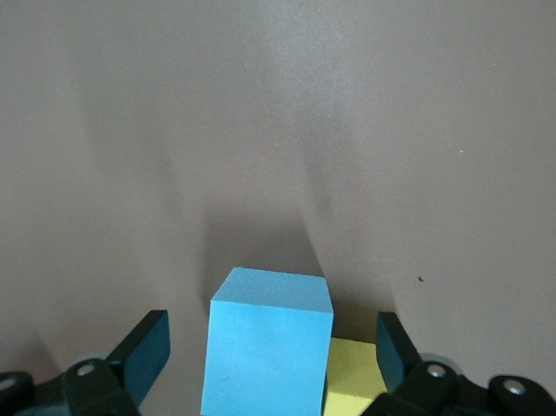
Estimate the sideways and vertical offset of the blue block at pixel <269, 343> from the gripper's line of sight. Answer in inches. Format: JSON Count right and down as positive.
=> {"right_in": -0.1, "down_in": 0.2}
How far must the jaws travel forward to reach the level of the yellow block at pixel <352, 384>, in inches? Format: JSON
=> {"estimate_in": 0.7}
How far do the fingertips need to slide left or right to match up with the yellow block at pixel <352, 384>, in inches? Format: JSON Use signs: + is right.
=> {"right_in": 1.6}
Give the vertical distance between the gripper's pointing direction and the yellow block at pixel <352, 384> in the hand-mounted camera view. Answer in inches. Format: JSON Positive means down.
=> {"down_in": 1.4}
